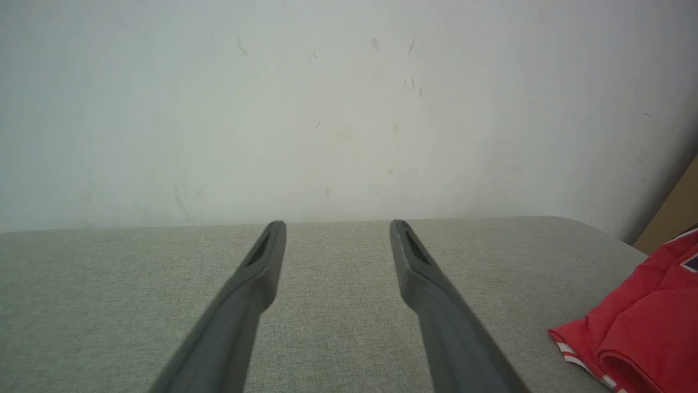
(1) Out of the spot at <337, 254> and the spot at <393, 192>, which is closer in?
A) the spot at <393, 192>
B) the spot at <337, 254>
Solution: B
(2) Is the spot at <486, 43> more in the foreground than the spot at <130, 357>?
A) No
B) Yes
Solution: A
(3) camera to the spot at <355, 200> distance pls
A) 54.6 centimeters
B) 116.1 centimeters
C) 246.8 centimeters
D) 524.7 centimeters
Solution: A
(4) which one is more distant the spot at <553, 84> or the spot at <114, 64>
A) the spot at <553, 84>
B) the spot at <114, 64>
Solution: A
